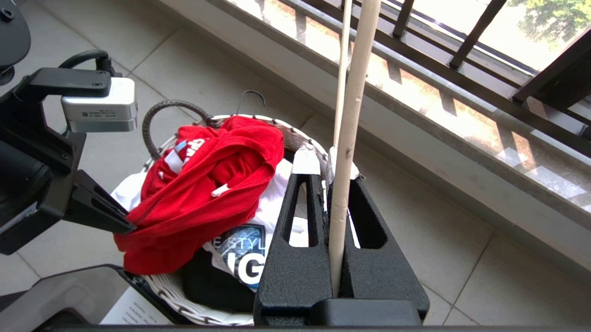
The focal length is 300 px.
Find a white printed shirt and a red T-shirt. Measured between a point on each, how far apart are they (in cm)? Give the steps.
White printed shirt: at (245, 258), depth ≈ 45.4 cm
Red T-shirt: at (203, 193), depth ≈ 43.3 cm
Difference in the image plane ≈ 11.5 cm
Depth difference = 45.4 - 43.3 = 2.1 cm
Total distance = √(difference in the image plane² + depth difference²) = √(11.5² + 2.1²) = 11.7 cm
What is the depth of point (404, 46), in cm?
60.1
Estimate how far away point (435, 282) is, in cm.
74.8
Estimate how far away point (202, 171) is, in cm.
43.4
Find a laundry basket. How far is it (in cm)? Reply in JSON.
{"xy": [194, 309], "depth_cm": 45.5}
